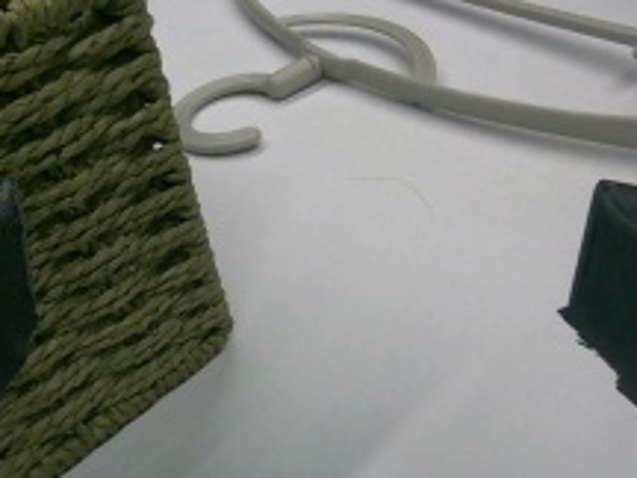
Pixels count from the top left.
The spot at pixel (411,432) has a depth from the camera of 18.0 centimeters.
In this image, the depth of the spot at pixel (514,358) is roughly 19.6 centimeters.
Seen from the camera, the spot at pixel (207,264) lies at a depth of 18.3 centimeters.
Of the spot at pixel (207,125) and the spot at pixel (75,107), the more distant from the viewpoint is the spot at pixel (207,125).
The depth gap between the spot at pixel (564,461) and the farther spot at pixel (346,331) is 3.6 centimeters.
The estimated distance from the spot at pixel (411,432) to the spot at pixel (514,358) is 4.1 centimeters.
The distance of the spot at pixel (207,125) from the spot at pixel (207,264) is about 14.4 centimeters.
